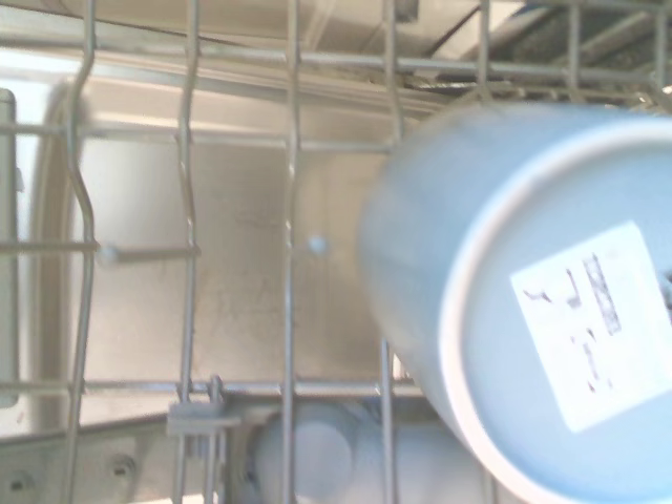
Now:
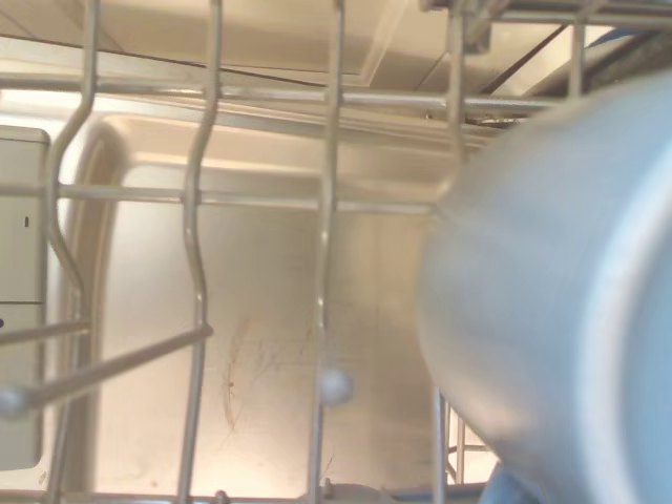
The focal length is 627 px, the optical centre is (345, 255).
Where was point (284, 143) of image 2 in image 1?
[237, 104]
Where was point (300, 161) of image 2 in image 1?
[253, 121]
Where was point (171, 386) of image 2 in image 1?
[137, 335]
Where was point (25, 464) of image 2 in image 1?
[3, 408]
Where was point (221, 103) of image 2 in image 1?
[177, 65]
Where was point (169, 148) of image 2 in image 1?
[128, 109]
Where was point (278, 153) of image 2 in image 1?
[232, 114]
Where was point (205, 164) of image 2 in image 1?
[162, 124]
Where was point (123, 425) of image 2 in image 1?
[92, 372]
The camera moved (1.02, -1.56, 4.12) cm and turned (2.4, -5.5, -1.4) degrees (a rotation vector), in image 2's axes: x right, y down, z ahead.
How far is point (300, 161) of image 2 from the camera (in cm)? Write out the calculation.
Match in image 1: (253, 121)
Lens distortion: small
With the camera's turn undone = (253, 121) rotated by (-2.4, 5.5, 1.4) degrees = (317, 148)
Shift in x = 317 - 300 = 17 px
Pixels from centre = 317 - 345 = -28 px
Depth = (focal length * move right - pixels from centre * move ahead) / shift = (627 * 1.02 - (-28) * 4.12) / 17 = (639.54 - (-115.36)) / 17 = 754.9 / 17 = 44.4 cm
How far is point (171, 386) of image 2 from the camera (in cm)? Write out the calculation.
Match in image 1: (137, 335)
Lens distortion: small
With the camera's turn undone = (137, 335) rotated by (-2.4, 5.5, 1.4) degrees = (199, 355)
Shift in y = 355 - 386 = -31 px
Pixels from centre = 355 - 255 = 100 px
Depth = (focal length * move down - pixels from centre * move ahead) / shift = (627 * (-1.56) - 100 * 4.12) / (-31) = (-978.12 - 412) / (-31) = -1390.12 / (-31) = 44.8 cm
